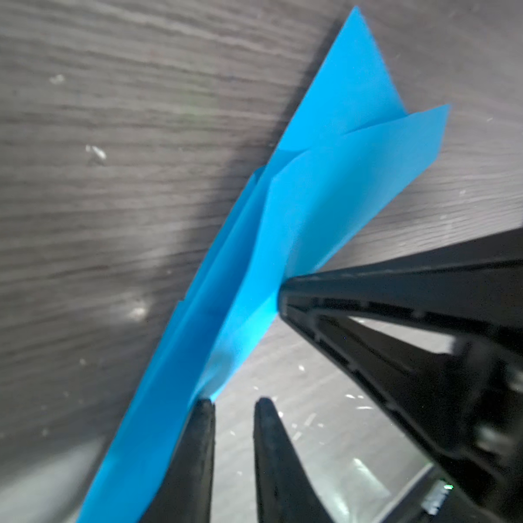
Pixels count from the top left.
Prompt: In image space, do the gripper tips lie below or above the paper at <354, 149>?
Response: below

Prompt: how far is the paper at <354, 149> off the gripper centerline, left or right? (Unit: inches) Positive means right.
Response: +1.8

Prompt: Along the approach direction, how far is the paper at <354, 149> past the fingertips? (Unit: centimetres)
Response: 5.0

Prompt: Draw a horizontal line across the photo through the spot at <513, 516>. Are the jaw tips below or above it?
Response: above

